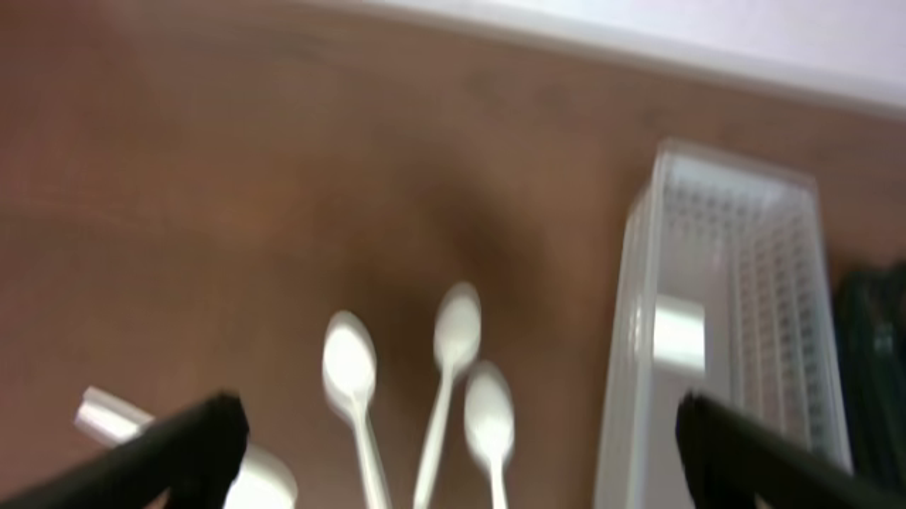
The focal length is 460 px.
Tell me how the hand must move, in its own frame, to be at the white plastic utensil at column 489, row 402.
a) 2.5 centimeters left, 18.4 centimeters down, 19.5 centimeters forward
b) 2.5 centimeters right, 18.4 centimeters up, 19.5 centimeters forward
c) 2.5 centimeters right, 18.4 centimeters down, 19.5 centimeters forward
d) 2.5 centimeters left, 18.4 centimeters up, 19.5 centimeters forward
c
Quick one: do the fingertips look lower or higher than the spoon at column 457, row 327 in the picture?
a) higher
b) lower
b
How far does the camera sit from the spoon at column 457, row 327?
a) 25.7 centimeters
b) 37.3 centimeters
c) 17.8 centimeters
b
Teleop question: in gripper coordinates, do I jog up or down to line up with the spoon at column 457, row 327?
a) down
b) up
a
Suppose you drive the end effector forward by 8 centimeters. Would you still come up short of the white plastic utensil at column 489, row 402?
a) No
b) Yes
b
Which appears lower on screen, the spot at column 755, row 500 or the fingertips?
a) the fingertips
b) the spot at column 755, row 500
b
